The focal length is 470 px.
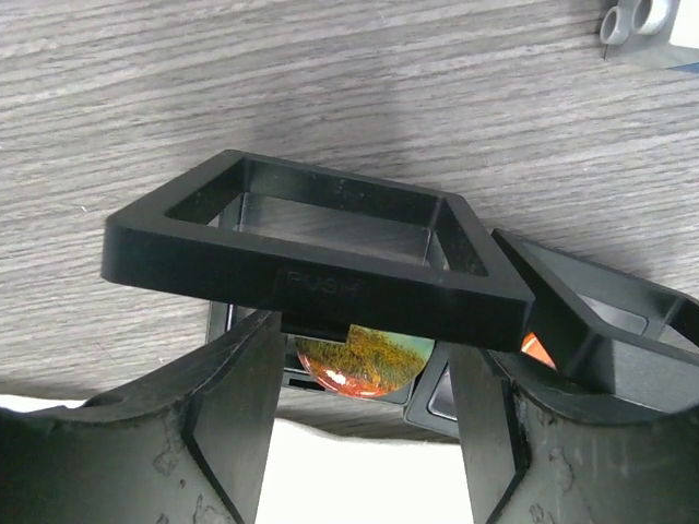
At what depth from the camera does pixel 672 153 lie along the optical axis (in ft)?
0.468

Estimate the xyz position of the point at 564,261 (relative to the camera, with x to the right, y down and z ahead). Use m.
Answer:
(0.065, 0.000, 0.139)

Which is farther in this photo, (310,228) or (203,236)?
(310,228)

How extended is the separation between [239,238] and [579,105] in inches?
4.64

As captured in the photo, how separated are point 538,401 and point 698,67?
0.381ft

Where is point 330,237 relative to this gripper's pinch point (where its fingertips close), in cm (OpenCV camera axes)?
(-1.1, -2.5, 0.4)

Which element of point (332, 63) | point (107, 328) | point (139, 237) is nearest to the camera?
point (139, 237)

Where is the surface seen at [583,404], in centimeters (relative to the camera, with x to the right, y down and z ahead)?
(3.6, 2.2, 7.0)

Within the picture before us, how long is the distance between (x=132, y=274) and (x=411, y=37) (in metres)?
0.105

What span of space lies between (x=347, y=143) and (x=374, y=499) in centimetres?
13.2

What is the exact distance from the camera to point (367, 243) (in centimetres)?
15.3

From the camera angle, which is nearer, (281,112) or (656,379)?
(656,379)

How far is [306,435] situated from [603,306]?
0.363ft

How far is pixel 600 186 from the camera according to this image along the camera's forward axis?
5.75 inches

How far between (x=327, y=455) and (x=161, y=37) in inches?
5.83

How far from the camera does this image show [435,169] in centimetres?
14.6

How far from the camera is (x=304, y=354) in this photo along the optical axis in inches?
5.75

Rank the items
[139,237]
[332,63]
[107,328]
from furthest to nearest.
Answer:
[107,328] → [332,63] → [139,237]

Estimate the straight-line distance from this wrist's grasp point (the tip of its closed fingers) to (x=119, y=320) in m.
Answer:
0.083

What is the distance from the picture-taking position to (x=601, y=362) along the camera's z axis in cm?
8.2

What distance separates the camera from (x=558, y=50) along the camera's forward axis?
0.444ft

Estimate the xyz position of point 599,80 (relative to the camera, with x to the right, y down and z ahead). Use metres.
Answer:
(0.075, -0.055, 0.137)

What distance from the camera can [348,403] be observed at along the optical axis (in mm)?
169

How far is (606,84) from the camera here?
0.138 m

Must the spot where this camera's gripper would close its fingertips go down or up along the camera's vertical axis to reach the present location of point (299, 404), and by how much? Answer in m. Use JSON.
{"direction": "down", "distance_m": 0.034}

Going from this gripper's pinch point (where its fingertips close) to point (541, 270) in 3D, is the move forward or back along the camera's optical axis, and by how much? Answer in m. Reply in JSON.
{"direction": "back", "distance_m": 0.035}

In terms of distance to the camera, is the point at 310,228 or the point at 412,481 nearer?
the point at 310,228
